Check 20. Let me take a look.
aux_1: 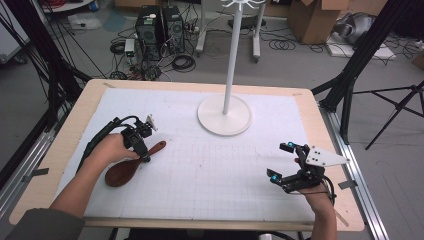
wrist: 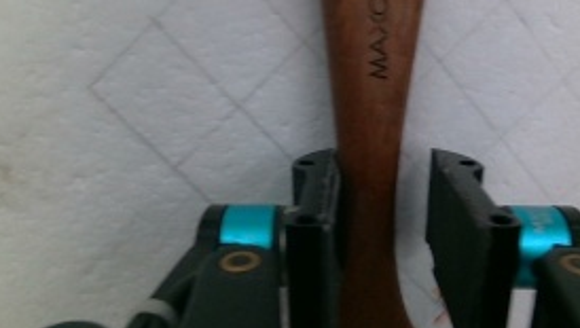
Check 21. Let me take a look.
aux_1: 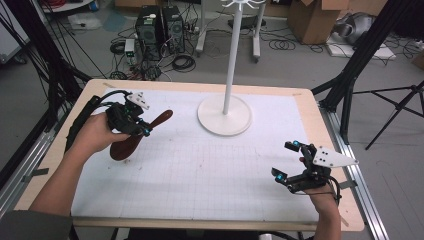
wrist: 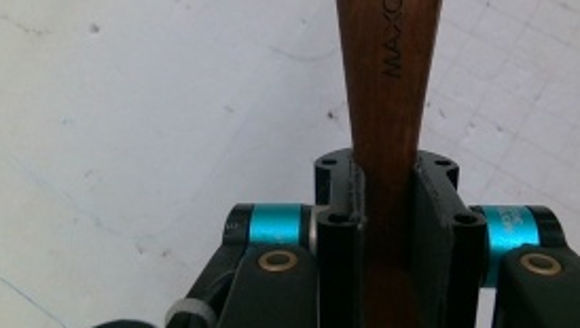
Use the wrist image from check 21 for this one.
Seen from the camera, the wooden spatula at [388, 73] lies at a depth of 0.078 metres.
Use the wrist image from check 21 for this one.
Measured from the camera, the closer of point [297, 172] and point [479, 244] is point [479, 244].
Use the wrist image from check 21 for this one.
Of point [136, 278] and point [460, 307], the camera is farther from point [136, 278].
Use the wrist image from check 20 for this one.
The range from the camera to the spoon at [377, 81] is 0.078 metres.
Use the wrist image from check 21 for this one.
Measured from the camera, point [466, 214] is 0.076 metres away.
